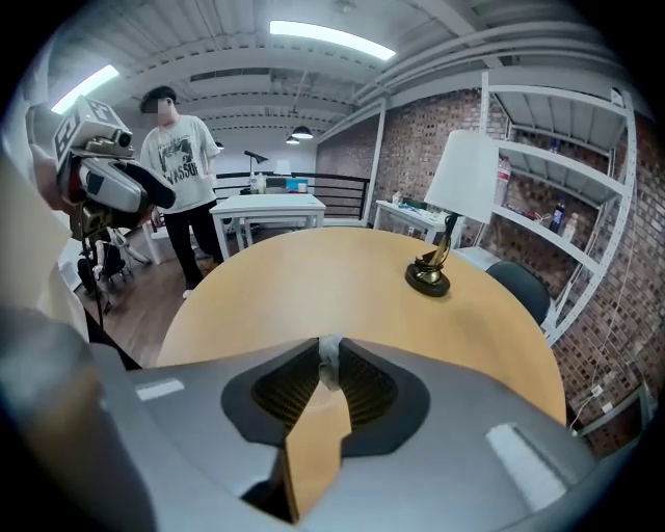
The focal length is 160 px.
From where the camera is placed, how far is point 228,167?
461.2cm

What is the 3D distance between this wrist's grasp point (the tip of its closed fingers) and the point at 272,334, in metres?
0.18

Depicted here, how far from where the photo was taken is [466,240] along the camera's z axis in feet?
4.86

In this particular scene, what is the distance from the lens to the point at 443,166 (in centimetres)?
26.3

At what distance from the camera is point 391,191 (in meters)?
2.63

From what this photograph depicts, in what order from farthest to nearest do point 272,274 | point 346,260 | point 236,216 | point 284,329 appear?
1. point 236,216
2. point 346,260
3. point 272,274
4. point 284,329

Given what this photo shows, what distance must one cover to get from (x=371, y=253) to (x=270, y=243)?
35.6cm

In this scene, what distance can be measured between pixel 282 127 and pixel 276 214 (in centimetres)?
584.9

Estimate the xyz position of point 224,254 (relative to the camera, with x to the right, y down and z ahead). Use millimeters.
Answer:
(-845, -87, 1098)

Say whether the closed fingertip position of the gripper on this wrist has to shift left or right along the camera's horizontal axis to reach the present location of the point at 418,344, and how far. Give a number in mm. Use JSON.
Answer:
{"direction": "right", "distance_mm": 162}

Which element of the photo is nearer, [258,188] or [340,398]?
[340,398]

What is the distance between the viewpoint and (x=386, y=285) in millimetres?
389

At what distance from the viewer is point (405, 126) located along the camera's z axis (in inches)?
77.14

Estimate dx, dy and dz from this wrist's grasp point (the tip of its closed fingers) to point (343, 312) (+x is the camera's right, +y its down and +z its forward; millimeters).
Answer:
(29, 41, 198)

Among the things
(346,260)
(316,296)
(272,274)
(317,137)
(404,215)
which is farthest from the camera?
(317,137)

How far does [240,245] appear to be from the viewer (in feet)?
5.31

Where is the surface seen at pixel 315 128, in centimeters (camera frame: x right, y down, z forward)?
(-61.3, -494.7, 460.8)

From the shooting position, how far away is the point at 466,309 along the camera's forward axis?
1.061 feet

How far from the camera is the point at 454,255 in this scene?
61.1 cm

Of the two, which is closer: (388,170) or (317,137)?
(388,170)

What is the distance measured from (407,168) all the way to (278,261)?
2696 millimetres

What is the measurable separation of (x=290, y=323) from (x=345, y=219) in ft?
11.22

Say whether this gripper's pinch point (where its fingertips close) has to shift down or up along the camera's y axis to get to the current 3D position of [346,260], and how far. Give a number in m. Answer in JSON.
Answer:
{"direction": "up", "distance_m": 0.068}

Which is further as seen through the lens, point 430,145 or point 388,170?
point 388,170

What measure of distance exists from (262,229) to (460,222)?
298.0 cm

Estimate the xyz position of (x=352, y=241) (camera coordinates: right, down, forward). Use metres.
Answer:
(0.080, -0.093, 0.609)

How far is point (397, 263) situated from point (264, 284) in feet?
1.32
